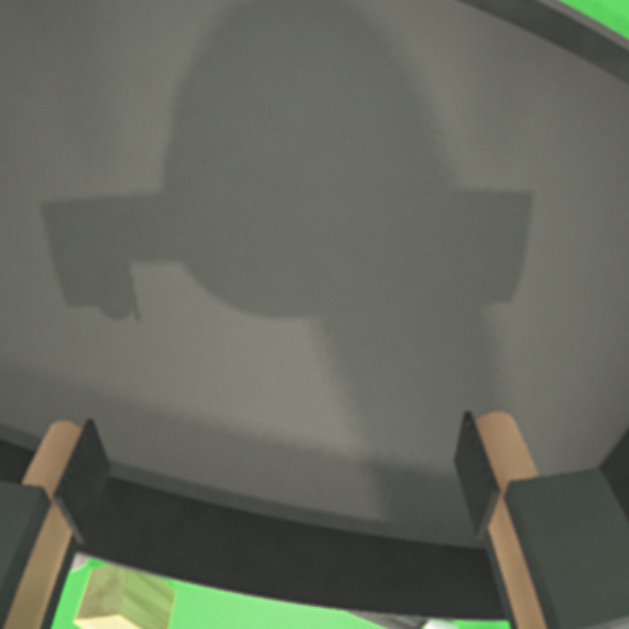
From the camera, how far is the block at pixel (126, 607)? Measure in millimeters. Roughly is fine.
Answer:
222
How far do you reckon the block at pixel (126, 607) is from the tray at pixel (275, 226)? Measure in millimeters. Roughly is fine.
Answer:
205
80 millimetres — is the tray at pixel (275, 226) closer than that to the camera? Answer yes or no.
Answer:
no
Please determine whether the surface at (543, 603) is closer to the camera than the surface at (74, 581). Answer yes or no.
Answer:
yes
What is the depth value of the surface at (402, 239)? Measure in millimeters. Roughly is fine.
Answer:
154
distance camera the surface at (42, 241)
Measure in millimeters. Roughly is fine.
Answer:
154
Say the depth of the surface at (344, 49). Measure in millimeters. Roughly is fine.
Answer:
126
